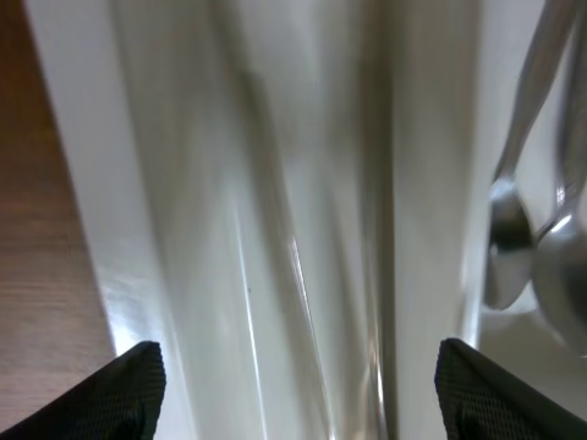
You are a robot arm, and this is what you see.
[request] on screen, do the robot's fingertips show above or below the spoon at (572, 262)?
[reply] In the picture, the robot's fingertips are below the spoon at (572, 262).
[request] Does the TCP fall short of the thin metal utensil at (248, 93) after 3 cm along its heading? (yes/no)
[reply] Yes
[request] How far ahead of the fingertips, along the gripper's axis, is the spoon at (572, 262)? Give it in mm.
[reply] Looking down the gripper's axis, the fingertips are behind the spoon at (572, 262) by 49 mm.
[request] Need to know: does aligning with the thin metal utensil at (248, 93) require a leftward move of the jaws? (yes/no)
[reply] Yes
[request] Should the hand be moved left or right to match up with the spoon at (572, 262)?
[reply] Aligning the TCP with the spoon at (572, 262) requires a shift to the right.
